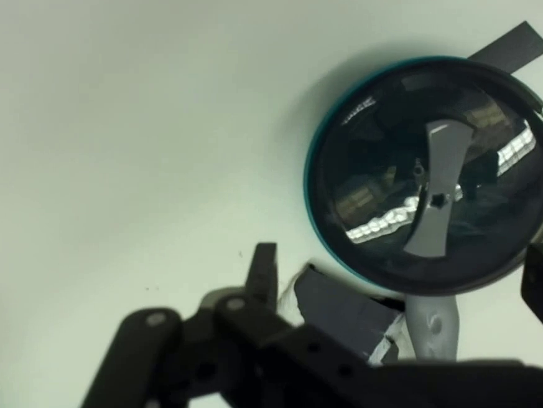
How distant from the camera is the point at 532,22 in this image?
0.199 metres

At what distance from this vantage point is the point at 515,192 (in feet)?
0.632

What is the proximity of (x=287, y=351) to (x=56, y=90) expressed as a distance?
0.202 metres

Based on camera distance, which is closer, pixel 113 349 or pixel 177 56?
pixel 113 349

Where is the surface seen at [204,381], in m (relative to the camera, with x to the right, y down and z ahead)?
(-0.016, 0.044, 0.117)

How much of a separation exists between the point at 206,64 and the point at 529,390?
0.191 m

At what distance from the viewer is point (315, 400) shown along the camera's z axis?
0.271ft

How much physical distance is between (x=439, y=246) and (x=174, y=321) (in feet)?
0.442

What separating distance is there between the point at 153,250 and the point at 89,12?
0.411ft

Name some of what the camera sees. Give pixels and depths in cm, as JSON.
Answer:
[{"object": "glossy round lid", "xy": [375, 160], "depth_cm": 19.7}]

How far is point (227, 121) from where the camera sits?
9.16 inches

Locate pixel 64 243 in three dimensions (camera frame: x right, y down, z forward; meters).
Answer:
(-0.116, 0.023, 0.270)

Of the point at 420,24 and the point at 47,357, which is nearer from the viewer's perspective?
the point at 420,24

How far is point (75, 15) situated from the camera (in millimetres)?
223

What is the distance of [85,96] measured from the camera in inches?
9.31

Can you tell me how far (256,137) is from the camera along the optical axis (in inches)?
9.20

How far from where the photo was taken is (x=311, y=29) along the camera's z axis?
21.2cm

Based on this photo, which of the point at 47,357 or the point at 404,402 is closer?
the point at 404,402
